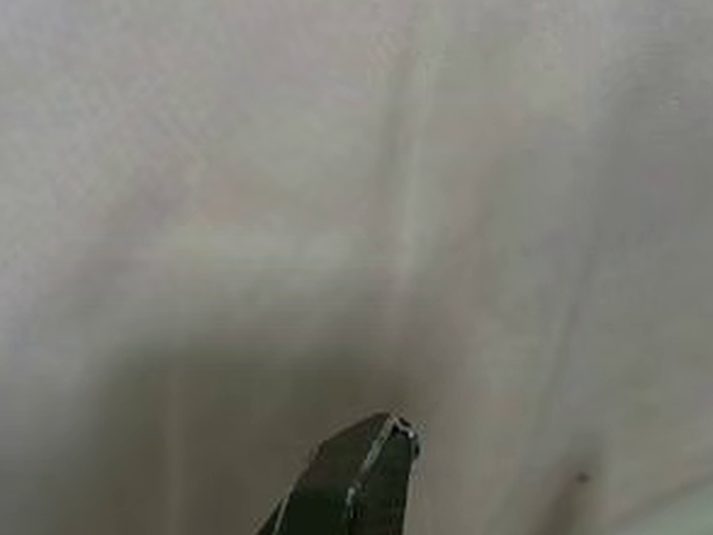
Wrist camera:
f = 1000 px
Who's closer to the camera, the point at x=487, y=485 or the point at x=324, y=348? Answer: The point at x=324, y=348.
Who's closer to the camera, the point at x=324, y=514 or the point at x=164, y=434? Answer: The point at x=324, y=514.
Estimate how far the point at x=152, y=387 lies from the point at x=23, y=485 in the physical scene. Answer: 0.8 inches.
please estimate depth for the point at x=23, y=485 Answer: 5.3 inches.
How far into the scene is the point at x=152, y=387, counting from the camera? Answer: 5.4 inches.
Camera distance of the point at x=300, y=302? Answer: 5.3 inches.
